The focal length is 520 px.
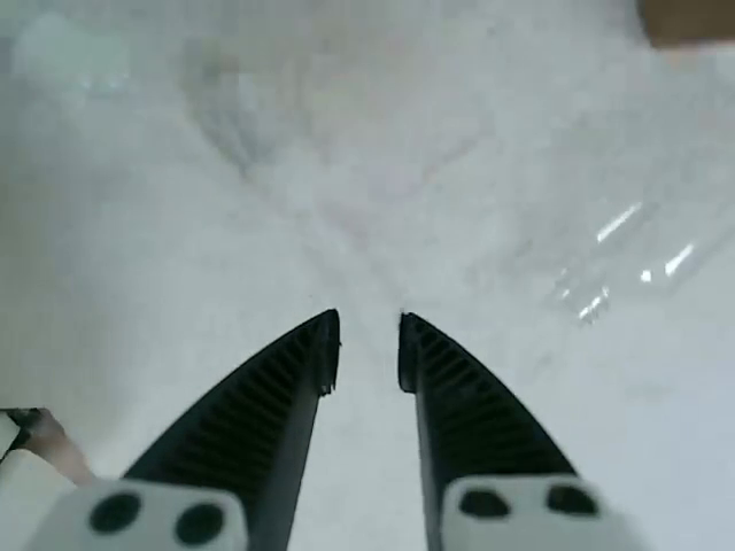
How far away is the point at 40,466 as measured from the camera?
185mm

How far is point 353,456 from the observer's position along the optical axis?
0.725 ft

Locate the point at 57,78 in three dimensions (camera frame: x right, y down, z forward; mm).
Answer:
(-99, -61, 161)

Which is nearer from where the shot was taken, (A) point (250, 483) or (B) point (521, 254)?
(A) point (250, 483)

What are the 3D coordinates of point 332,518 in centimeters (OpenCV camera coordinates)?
(-1.9, 10.6, 22.7)

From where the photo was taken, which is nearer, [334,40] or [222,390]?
[222,390]

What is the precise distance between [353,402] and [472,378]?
111mm

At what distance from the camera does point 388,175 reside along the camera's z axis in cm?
19.2

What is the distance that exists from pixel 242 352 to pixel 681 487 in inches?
9.29

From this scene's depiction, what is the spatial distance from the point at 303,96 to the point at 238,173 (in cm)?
3.5

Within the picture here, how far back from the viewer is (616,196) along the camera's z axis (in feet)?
0.707

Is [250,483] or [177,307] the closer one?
[250,483]

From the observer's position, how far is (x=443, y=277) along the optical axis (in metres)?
0.208

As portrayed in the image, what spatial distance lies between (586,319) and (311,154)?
0.454ft

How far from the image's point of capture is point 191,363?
195 mm

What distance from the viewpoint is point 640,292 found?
9.10 inches

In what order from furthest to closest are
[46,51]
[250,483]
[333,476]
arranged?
[333,476] > [46,51] > [250,483]

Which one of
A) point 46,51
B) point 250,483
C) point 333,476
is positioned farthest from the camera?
point 333,476

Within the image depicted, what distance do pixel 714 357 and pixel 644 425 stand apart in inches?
1.87

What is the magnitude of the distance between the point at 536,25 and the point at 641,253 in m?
0.105

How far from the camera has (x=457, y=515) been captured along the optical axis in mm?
72

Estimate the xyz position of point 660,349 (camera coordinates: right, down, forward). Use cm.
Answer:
(13.3, 3.4, 24.3)

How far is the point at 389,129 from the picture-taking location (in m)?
0.188
